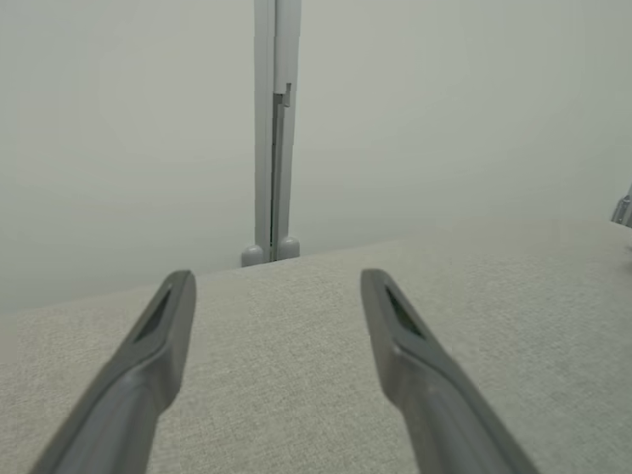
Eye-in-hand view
Say whether the plain pale wall near (0, 98) is located less than 63 cm from the camera that shot this. -> Yes.
Q: distance between the plain pale wall near (0, 98) and pixel (318, 137)? Use a full sentence. -> The distance from the plain pale wall near (0, 98) to pixel (318, 137) is 44.1 cm.
Which object has the greater depth, pixel (122, 216) or pixel (203, 364)? Use a full sentence. -> As for pixel (122, 216) and pixel (203, 364), the farther away is pixel (122, 216).
How far into the scene is pixel (562, 31), counting from the camera? Use a full sentence. -> The camera is separated from pixel (562, 31) by 81.2 cm.
